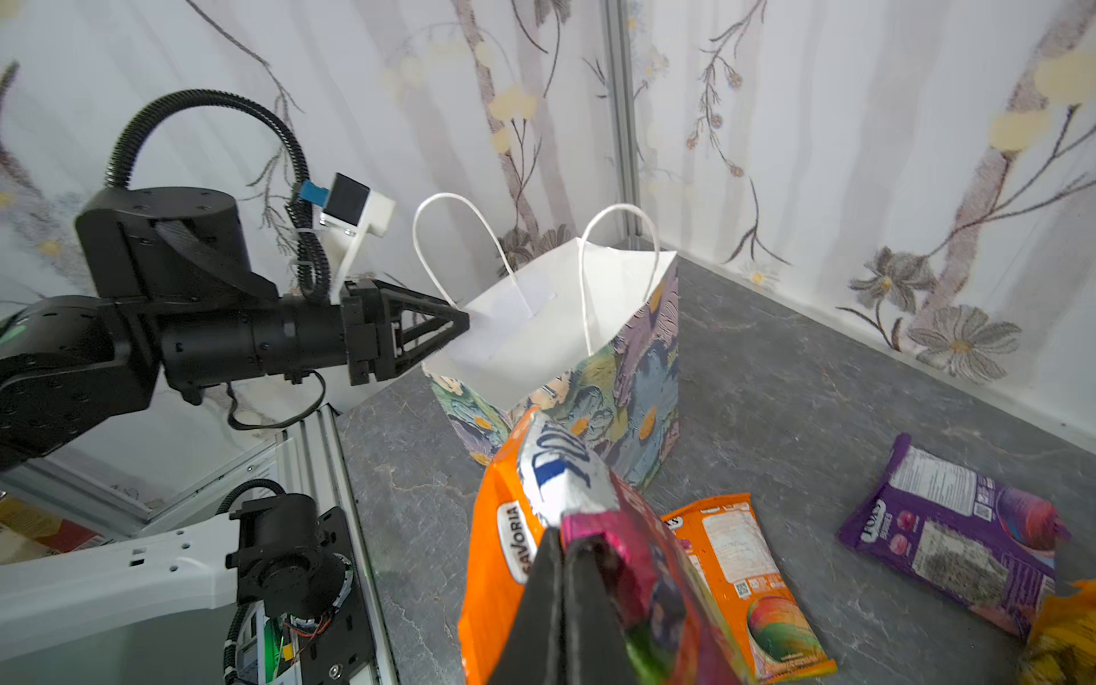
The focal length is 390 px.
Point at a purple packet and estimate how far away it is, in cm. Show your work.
Pixel: (949, 526)
Edge pixels: (933, 586), (990, 478)
Size in pixels = √((990 - 933)² + (586 - 478)²) = 122 px
Physical size ≈ 11.7 cm
Depth = focal length × physical size / size in pixels = 390 × 11.7 / 122 = 37.4 cm
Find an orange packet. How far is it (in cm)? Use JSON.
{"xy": [717, 529], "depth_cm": 41.3}
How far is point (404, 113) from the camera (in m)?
0.58
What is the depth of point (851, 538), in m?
0.40
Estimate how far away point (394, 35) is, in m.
0.53
